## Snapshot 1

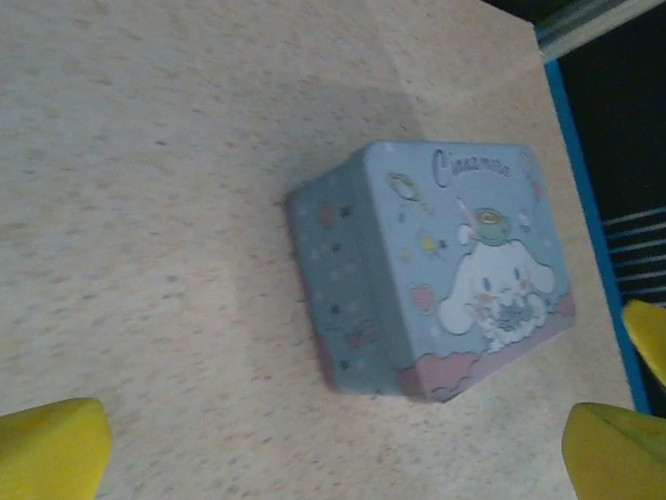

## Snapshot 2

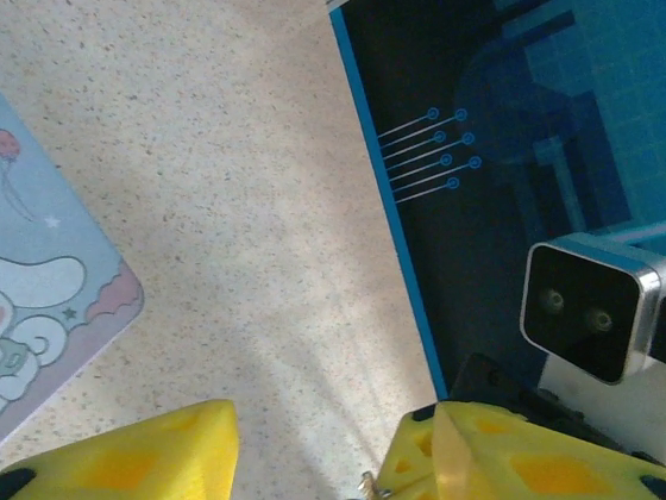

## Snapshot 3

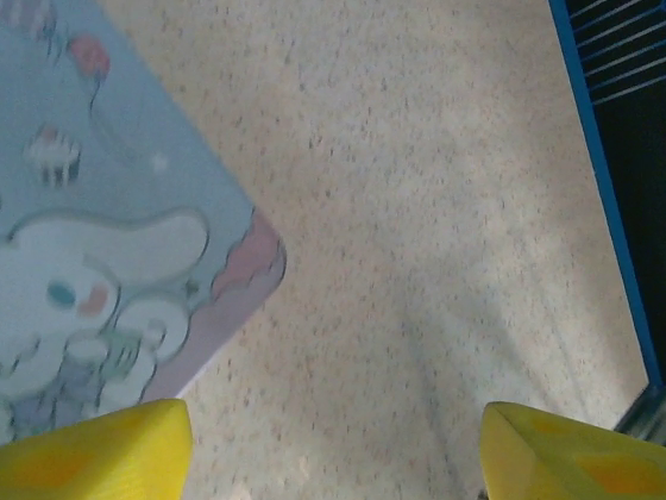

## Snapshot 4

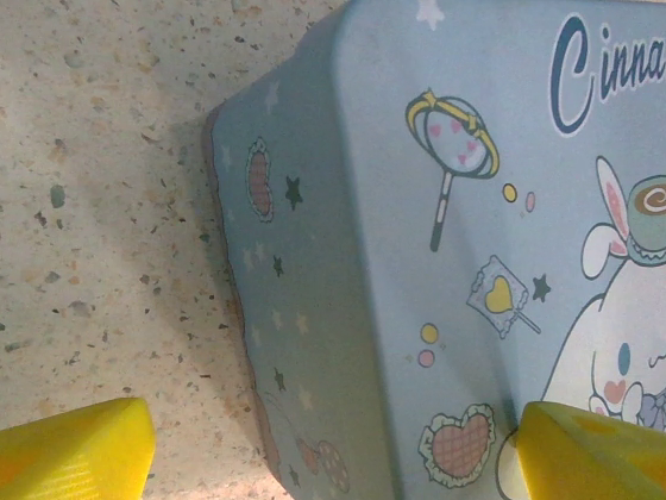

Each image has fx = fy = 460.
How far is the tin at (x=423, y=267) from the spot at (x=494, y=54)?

0.039 m.

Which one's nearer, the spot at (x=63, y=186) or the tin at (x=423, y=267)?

The tin at (x=423, y=267).

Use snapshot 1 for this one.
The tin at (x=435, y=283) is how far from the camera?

0.229 m.

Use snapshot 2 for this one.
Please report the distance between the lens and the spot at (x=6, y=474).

0.062 m.

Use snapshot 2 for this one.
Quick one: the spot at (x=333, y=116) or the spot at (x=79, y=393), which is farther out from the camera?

The spot at (x=333, y=116).

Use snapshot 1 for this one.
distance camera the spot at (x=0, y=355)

0.175 m.

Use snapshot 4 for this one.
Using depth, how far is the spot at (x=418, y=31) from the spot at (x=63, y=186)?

0.092 m.

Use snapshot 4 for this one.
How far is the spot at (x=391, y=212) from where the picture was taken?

0.072 m.

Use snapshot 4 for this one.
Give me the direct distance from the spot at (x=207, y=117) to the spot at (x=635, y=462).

0.122 m.

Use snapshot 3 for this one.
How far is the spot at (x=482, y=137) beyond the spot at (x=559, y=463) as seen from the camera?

0.335 m.

